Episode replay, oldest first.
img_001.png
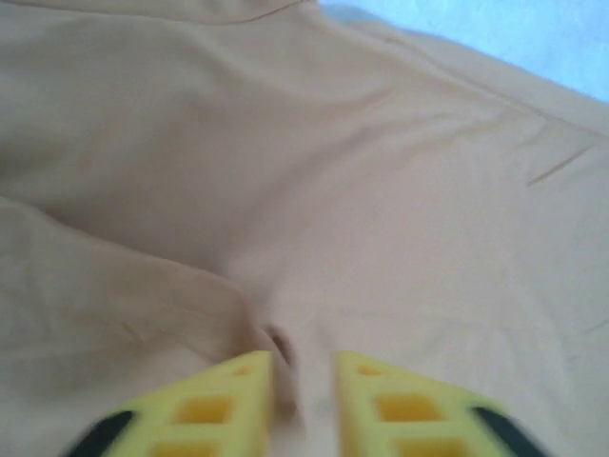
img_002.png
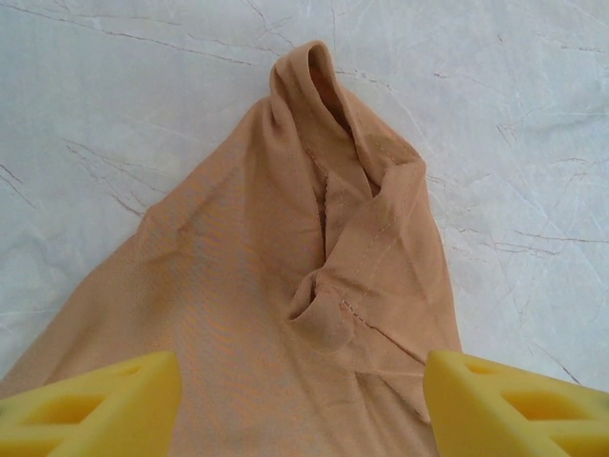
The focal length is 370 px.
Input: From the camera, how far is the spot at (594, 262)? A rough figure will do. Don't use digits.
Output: One hundred sixty-three millimetres
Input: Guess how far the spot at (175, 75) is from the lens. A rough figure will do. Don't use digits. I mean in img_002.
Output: One hundred thirty-nine millimetres
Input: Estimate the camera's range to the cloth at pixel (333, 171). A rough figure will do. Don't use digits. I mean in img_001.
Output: One hundred forty-one millimetres
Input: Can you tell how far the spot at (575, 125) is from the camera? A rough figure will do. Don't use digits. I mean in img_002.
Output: One hundred sixty-eight millimetres
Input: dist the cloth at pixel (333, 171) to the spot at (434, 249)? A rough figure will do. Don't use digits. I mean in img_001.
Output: Sixty-one millimetres
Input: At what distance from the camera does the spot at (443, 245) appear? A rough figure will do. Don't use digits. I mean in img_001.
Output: One hundred sixty-seven millimetres
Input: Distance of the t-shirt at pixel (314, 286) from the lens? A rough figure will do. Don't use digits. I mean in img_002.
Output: One hundred twenty-seven millimetres
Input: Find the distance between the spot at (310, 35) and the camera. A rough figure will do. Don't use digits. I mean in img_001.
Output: One hundred thirty-five millimetres
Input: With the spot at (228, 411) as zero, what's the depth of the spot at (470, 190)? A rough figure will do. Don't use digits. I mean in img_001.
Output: One hundred six millimetres
